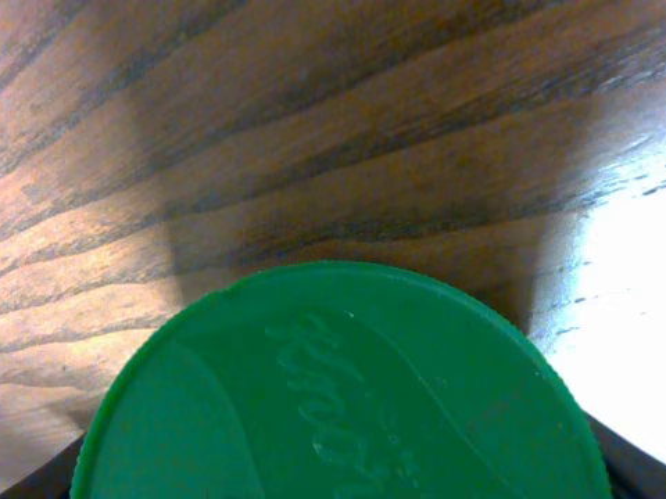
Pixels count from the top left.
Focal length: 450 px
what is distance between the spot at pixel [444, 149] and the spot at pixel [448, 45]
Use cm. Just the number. 1.5
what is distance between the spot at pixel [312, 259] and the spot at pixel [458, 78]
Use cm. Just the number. 4.4
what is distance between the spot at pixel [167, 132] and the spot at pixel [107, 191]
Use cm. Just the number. 2.3
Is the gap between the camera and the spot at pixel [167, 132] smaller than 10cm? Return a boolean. true
